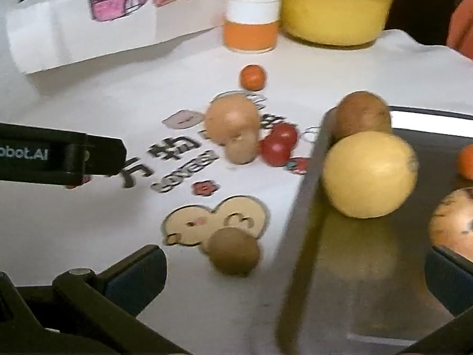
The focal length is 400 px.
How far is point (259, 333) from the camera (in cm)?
17.3
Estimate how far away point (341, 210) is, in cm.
26.3
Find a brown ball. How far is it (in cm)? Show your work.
Position in the image: (235, 250)
Edge pixels: (214, 232), (252, 270)
Apparent span = √((252 − 214)² + (270 − 232)²) = 54 px
Real span ≈ 2.9 cm
Distance from the camera = focal length × real span ÷ apparent span = 400 × 2.9 ÷ 54 = 21.5 cm
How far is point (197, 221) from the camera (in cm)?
25.2
